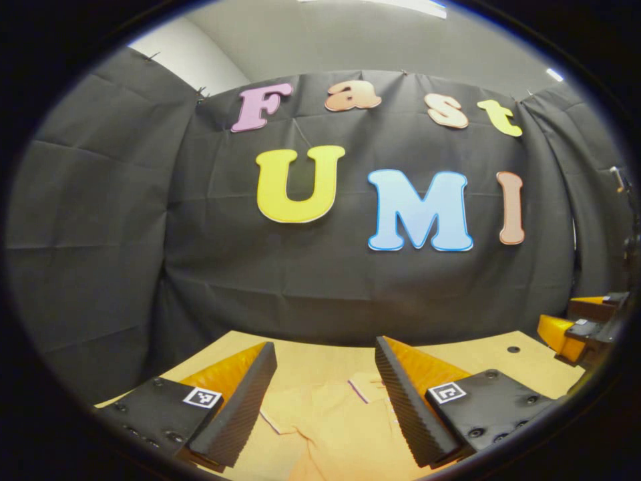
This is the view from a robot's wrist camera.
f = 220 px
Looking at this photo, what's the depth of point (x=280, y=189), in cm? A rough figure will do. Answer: Around 86 centimeters.
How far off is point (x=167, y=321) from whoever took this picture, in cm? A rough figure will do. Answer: About 83 centimeters.
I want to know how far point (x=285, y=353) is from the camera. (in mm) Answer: It's roughly 626 millimeters from the lens.
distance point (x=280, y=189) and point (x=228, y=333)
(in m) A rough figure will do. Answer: Roughly 0.71 meters in a straight line.
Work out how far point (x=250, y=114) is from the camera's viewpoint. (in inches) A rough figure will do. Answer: Somewhere near 39 inches.
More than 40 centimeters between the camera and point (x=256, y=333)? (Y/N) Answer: Y.
